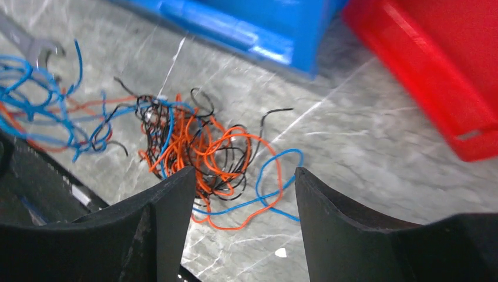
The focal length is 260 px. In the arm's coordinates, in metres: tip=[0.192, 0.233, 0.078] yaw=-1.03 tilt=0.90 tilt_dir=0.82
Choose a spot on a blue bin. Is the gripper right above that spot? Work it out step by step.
Blue bin: pixel (255, 30)
Spot straight below the gripper: (273, 161)
Offset right in the image ≈ 0.004 m
Offset up in the image ≈ 0.085 m
Image right, in the arm's axes = (cos(yaw), sin(yaw)) = (cos(-1.03), sin(-1.03)) = (0.515, -0.857)
Image up, in the arm's axes = (-sin(yaw), cos(yaw)) = (0.857, 0.515)
Move = offset right × image right + offset up × image up = 0.004 × (0.515, -0.857) + 0.085 × (0.857, 0.515) = (0.075, 0.040) m
Target = tip + move = (0.192, 0.233) + (0.075, 0.040) = (0.267, 0.273) m
Distance to move = √(0.075² + 0.040²) = 0.085 m
Lined up (within 0.02 m)? 0.085 ≥ 0.02, so no
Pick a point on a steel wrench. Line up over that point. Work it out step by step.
Steel wrench: pixel (37, 48)
Spot straight below the gripper: (273, 161)
Offset right in the image ≈ -0.266 m
Offset up in the image ≈ 0.119 m
Image right, in the arm's axes = (cos(yaw), sin(yaw)) = (cos(-1.03), sin(-1.03)) = (0.515, -0.857)
Image up, in the arm's axes = (-sin(yaw), cos(yaw)) = (0.857, 0.515)
Move = offset right × image right + offset up × image up = -0.266 × (0.515, -0.857) + 0.119 × (0.857, 0.515) = (-0.035, 0.289) m
Target = tip + move = (0.192, 0.233) + (-0.035, 0.289) = (0.157, 0.522) m
Distance to move = √((-0.035)² + 0.289²) = 0.291 m
Lined up before moving (within 0.02 m)? 0.291 ≥ 0.02, so no
